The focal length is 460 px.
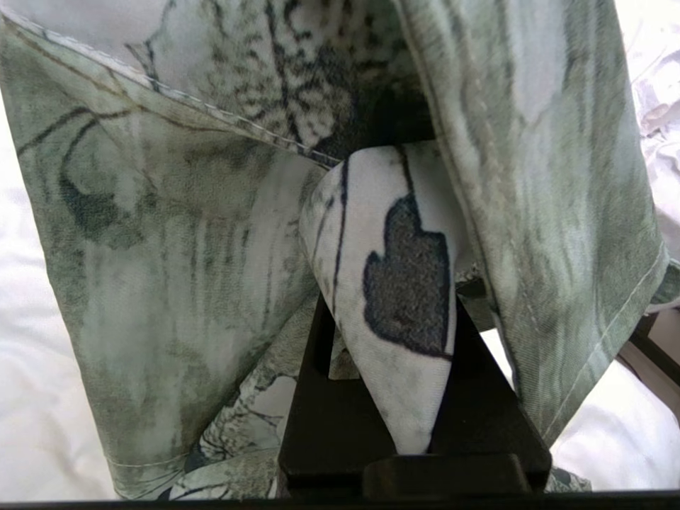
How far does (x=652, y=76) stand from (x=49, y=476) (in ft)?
3.674

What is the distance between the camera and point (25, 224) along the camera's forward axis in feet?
1.444

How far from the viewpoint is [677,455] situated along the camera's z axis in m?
0.479

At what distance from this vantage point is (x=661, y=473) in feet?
1.506

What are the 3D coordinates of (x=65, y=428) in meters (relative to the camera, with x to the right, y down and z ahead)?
(-0.217, 0.136, 0.350)

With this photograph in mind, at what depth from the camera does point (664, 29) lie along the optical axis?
100.9 cm

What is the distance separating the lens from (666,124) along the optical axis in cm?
91.7

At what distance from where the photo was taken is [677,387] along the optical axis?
4.153 feet

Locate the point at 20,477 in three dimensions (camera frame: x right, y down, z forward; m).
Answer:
(-0.234, 0.162, 0.323)

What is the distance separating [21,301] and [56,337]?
0.159ft

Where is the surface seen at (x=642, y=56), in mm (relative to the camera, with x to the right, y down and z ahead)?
(594, -391, 900)

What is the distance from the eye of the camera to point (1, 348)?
0.372m

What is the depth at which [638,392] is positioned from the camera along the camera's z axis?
19.68 inches

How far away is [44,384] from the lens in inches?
14.40
